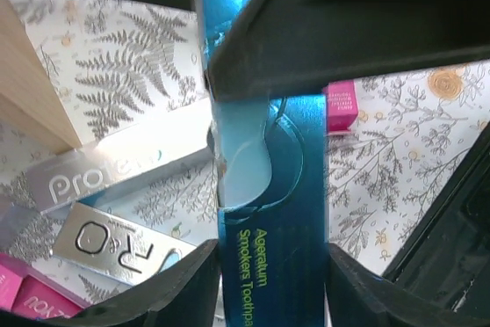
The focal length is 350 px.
Input: Could you tell me how far to the left or right the pink toothpaste box located at (30,294) is from the fingers? Give it in centimetres. Reply in plain English.
Output: It comes to 20.1 cm to the left.
Input: Project the fingertip-to-small pink box located at (340,92) vector onto the approach axis: how long is it? Give it in centimetres. Reply in plain English.
Output: The small pink box located at (340,92) is 21.4 cm ahead.
Input: how far forward must the claw go to be level with the silver Protefix box located at (151,151)
Give it in centimetres. Reply in plain English.
Output: The silver Protefix box located at (151,151) is 14.5 cm ahead.
